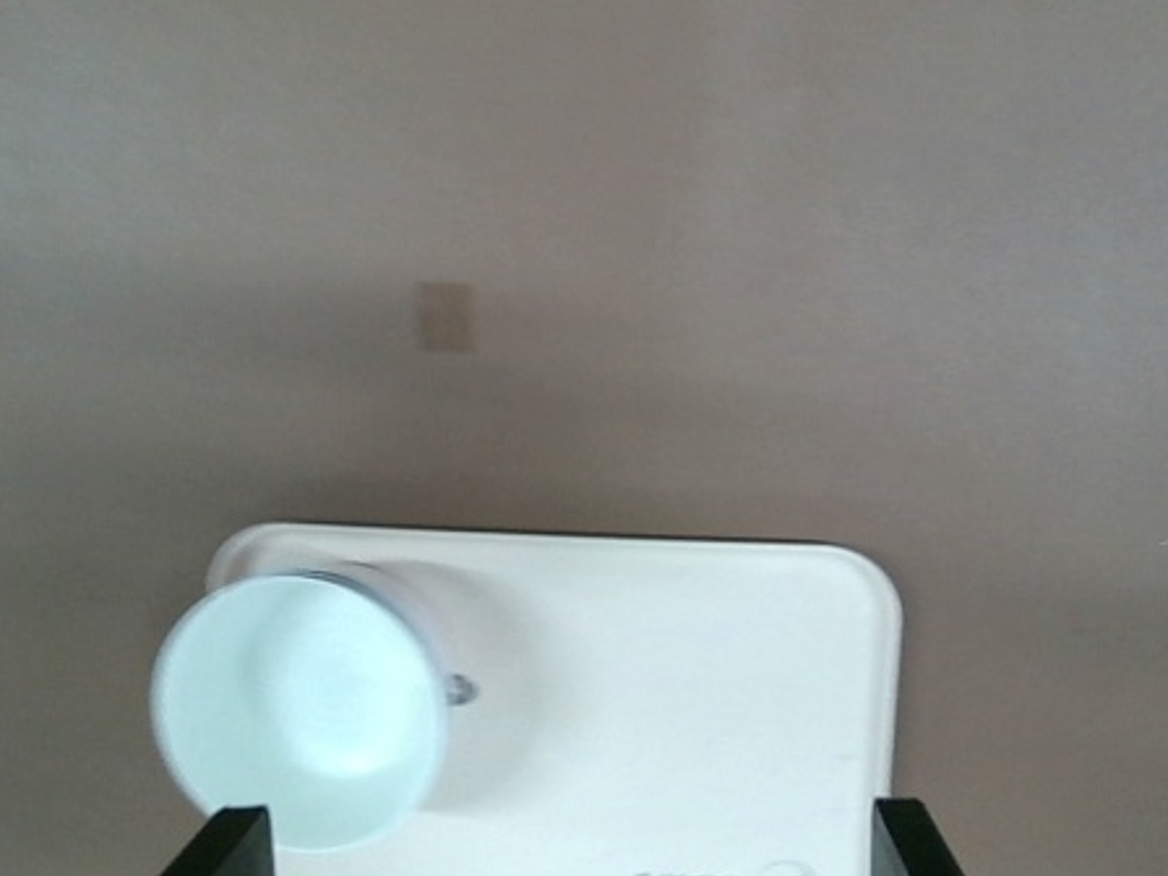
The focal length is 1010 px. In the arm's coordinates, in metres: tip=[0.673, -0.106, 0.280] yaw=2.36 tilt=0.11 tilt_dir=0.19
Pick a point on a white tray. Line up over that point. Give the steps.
White tray: at (647, 812)
Spot straight below the gripper: (659, 466)
Gap right in the picture ≈ -0.008 m
Gap up in the picture ≈ -0.163 m
Picture right, in the arm's axes = (cos(yaw), sin(yaw)) = (cos(2.36), sin(2.36)) = (-0.710, 0.704)
Picture up, in the arm's axes = (-sin(yaw), cos(yaw)) = (-0.704, -0.710)
Move = gap right × picture right + gap up × picture up = -0.008 × (-0.710, 0.704) + (-0.163) × (-0.704, -0.710) = (0.120, 0.110) m
New position = tip + move = (0.673, -0.106) + (0.120, 0.110) = (0.793, 0.004) m
Length of the move = √(0.120² + 0.110²) = 0.163 m
Lined up before moving (within 0.02 m)? 0.163 ≥ 0.02, so no
